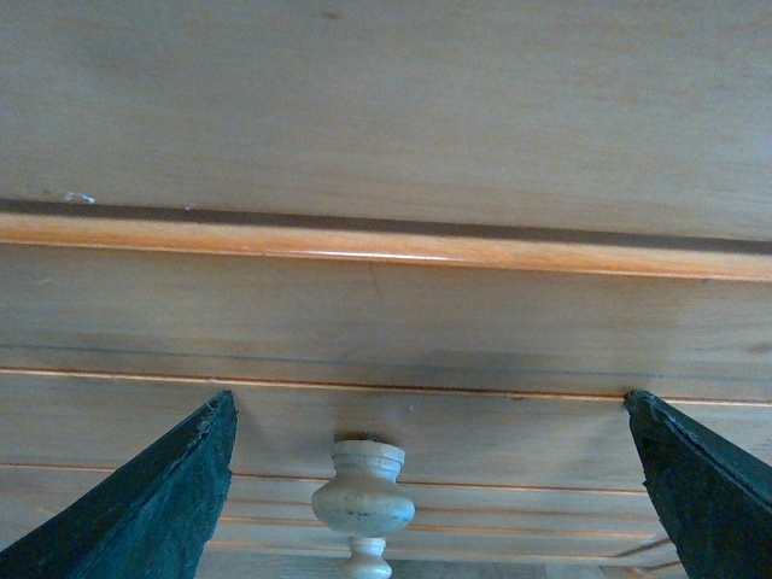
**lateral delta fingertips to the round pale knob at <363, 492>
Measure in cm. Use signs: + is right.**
-1.3

